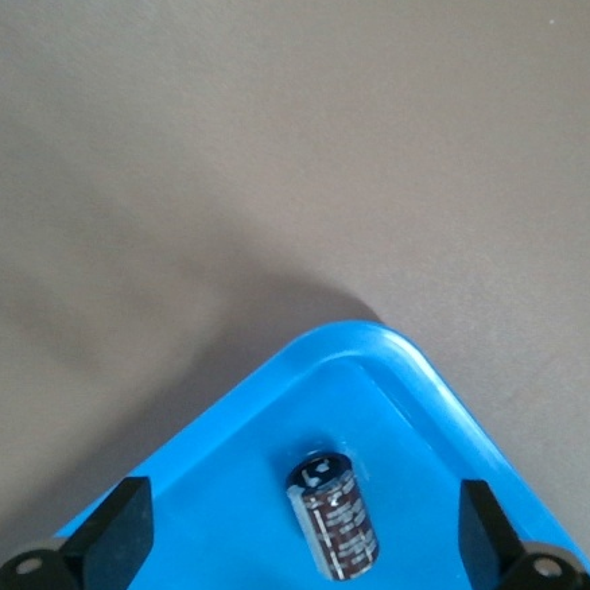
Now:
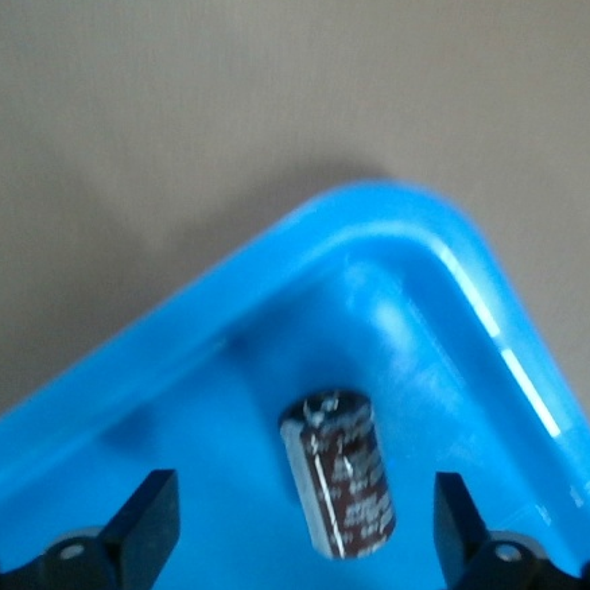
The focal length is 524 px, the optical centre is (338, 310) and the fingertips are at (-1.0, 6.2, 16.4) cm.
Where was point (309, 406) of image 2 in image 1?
[306, 471]
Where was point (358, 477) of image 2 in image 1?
[346, 521]
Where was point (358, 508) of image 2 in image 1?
[348, 544]
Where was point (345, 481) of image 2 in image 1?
[336, 526]
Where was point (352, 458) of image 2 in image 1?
[341, 508]
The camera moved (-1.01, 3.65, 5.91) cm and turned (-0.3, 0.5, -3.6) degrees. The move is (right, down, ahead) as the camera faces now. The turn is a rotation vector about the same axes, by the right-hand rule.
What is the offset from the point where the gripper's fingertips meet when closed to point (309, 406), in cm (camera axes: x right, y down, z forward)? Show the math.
Match in image 1: (306, 471)
Lens distortion: small
Without the rotation = (306, 471) rotated by (0.3, -0.5, 3.6) degrees = (292, 466)
Parallax in y = 466 - 406 = 60 px
Pixels from centre = 466 - 310 = 156 px
Depth = (focal length * move down - pixels from centre * move ahead) / parallax = (524 * 3.65 - 156 * 5.91) / 60 = (1912.6 - 921.96) / 60 = 990.64 / 60 = 16.5 cm
Right of the camera = (x - centre x) * depth / focal length = (309 - 338) * 16.5 / 524 = -0.9 cm
Down from the camera = (y - centre y) * depth / focal length = (406 - 310) * 16.5 / 524 = 3.0 cm
From the fingertips = (right, down, depth) - fingertips = (-0.9, 3.0, 16.5) - (-1.0, 6.2, 16.4) = (0.1, -3.2, 0.1) cm
Would the fingertips close on that exact spot? no
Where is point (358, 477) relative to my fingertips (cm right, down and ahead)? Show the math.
Match in image 1: (346, 521)
Lens distortion: small
Without the rotation = (346, 521) rotated by (0.3, -0.5, 3.6) degrees = (328, 518)
Parallax in y = 518 - 477 = 41 px
Pixels from centre = 518 - 310 = 208 px
Depth = (focal length * move down - pixels from centre * move ahead) / parallax = (524 * 3.65 - 208 * 5.91) / 41 = (1912.6 - 1229.28) / 41 = 683.32 / 41 = 16.7 cm
Right of the camera = (x - centre x) * depth / focal length = (358 - 338) * 16.7 / 524 = 0.6 cm
Down from the camera = (y - centre y) * depth / focal length = (477 - 310) * 16.7 / 524 = 5.3 cm
From the fingertips = (right, down, depth) - fingertips = (0.6, 5.3, 16.7) - (-1.0, 6.2, 16.4) = (1.6, -0.9, 0.3) cm
Would the fingertips close on that exact spot? yes
